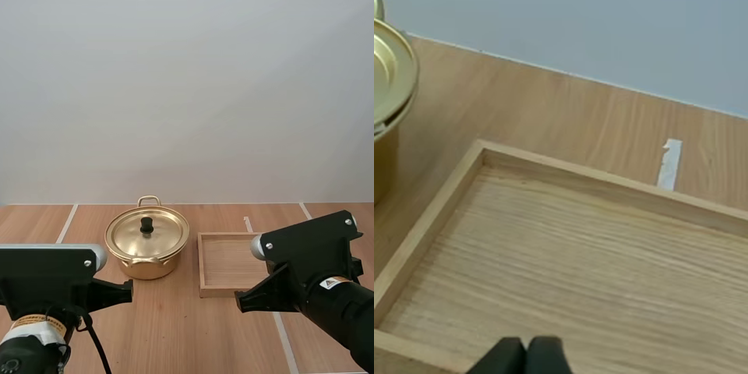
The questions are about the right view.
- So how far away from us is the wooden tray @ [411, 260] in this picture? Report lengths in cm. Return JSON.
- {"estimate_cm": 27.9}
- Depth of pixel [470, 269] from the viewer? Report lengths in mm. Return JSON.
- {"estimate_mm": 292}
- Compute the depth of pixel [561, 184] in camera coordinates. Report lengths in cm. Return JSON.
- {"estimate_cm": 34.8}
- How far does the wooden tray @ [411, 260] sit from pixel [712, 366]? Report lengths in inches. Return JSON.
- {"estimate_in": 6.5}
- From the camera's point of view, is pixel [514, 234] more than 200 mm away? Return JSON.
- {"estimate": true}
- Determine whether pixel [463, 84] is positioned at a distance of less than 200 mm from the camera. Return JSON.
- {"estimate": false}
